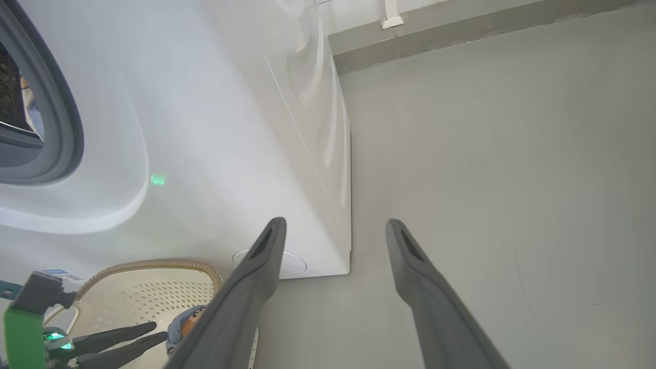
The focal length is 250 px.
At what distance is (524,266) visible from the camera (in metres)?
0.305

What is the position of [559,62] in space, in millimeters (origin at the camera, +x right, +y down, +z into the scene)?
(534, -279, 550)

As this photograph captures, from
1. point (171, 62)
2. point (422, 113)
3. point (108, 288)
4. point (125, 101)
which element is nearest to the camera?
point (171, 62)

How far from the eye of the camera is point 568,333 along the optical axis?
24.8 cm

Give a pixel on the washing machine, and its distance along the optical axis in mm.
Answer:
(230, 128), 178 mm

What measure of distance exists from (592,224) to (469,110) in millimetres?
309

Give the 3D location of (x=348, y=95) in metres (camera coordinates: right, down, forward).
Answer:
(0.059, -0.254, 0.725)

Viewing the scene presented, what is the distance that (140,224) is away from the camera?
281 millimetres

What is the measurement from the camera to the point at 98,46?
150mm

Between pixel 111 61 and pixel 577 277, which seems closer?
pixel 111 61

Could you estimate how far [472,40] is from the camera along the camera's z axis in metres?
0.722

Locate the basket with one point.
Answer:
(148, 295)

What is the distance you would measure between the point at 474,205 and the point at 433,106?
0.958 ft

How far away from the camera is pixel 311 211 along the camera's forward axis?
0.808ft

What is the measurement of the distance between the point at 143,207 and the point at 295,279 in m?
0.233

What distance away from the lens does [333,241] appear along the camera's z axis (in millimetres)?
292

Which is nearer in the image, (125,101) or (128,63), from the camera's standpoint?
(128,63)

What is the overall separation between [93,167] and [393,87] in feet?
2.148

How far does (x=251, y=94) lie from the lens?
16.3 cm
